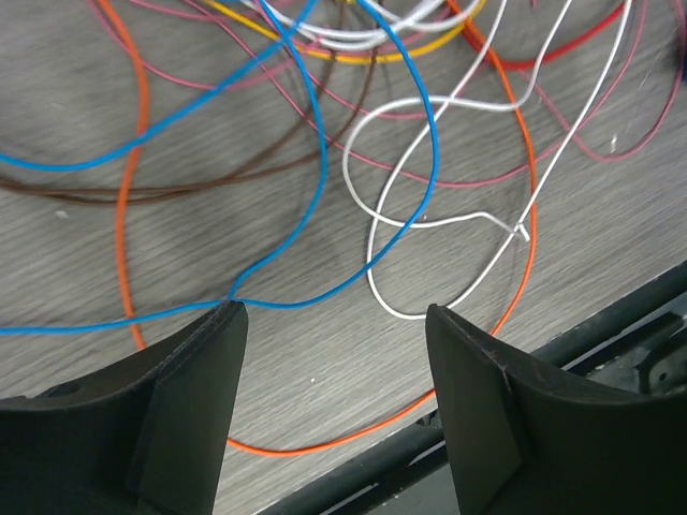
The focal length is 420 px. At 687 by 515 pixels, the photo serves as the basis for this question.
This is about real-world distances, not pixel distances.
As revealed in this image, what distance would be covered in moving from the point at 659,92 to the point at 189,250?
0.791ft

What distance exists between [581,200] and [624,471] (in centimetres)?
19.9

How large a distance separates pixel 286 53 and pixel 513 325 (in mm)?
178

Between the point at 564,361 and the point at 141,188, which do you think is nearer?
the point at 141,188

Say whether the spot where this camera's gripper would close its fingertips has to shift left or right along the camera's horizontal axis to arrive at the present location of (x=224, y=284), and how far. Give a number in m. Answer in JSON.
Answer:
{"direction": "left", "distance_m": 0.046}

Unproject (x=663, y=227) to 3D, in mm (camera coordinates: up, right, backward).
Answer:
(19, 187, -245)

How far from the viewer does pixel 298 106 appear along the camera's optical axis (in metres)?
0.161

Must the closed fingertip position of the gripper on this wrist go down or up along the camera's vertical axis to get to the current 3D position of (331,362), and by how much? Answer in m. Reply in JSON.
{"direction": "down", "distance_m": 0.031}

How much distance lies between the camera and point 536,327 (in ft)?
0.777

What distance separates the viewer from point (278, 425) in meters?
0.203

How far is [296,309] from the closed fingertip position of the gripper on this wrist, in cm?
4.2

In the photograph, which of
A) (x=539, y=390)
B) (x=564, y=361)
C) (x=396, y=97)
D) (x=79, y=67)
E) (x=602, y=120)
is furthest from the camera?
(x=564, y=361)

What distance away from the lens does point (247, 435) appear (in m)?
0.200

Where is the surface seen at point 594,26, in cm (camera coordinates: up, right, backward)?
(10.6, 11.4, -19.0)

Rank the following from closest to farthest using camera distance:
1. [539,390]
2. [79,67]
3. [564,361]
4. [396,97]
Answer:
[539,390], [79,67], [396,97], [564,361]

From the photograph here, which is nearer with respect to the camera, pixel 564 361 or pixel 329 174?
pixel 329 174

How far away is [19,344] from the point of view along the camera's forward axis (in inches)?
6.15

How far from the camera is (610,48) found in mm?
196

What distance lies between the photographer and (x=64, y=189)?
145 mm

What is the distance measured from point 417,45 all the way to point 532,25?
0.057m

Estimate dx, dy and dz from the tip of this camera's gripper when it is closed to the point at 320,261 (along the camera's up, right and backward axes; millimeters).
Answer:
(18, -7, -34)

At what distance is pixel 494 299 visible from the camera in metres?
0.221

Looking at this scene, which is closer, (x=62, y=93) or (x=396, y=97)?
(x=62, y=93)

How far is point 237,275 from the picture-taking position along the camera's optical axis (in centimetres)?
17.4

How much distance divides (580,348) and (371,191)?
18.2cm

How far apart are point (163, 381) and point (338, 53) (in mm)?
130

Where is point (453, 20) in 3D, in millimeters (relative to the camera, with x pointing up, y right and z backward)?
(86, 39, -151)
